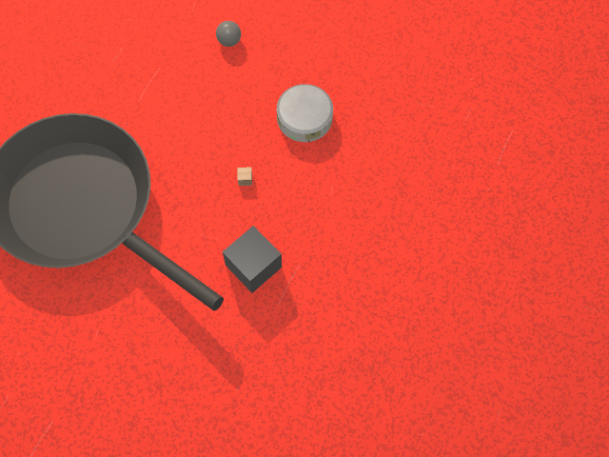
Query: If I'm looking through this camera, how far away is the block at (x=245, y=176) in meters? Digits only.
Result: 1.20
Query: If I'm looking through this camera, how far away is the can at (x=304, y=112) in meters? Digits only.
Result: 1.22
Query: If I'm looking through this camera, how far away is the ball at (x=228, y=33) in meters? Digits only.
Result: 1.27
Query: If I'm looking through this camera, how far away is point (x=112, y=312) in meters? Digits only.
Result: 1.14
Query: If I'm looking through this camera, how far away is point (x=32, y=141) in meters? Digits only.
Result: 1.21
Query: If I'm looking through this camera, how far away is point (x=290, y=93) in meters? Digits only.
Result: 1.23
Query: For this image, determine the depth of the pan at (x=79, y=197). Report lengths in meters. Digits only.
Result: 1.20
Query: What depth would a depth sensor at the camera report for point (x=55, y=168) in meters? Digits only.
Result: 1.21
